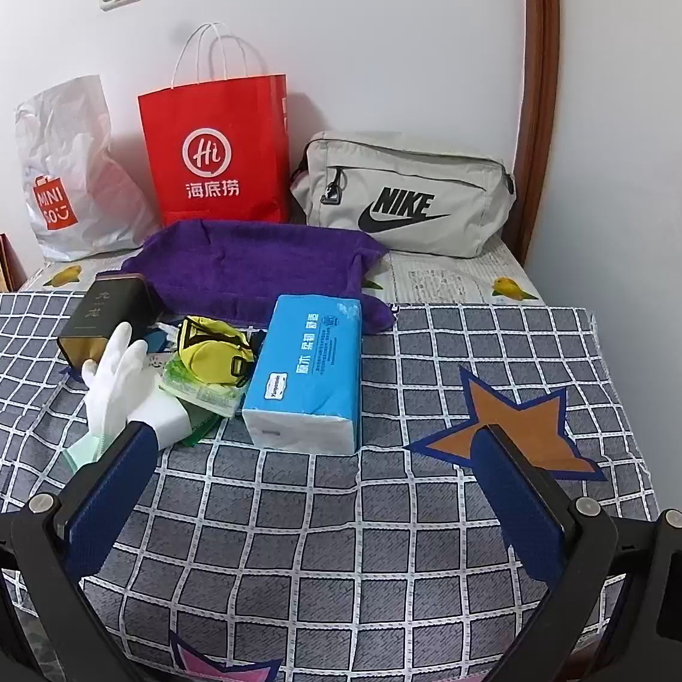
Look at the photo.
How far does the camera sit from the blue tissue pack seen at column 301, row 404 in inches? Tell me briefly.

Approximately 11.0 inches.

Width across the blue tissue pack seen at column 301, row 404, please. Use inches. Tell me briefly.

About 3.5 inches across.

Which has the lower depth value, the red paper bag seen at column 215, row 136 or the yellow pouch seen at column 215, row 350? Tell me briefly.

The yellow pouch.

Please report the distance between the lens and the purple towel seen at column 218, row 269. Use inches. Tell me briefly.

21.1 inches from the camera.

What's the spatial distance between the red paper bag seen at column 215, row 136 and the yellow pouch seen at column 215, row 350 in inches? Tell me briefly.

Roughly 14.9 inches in a straight line.

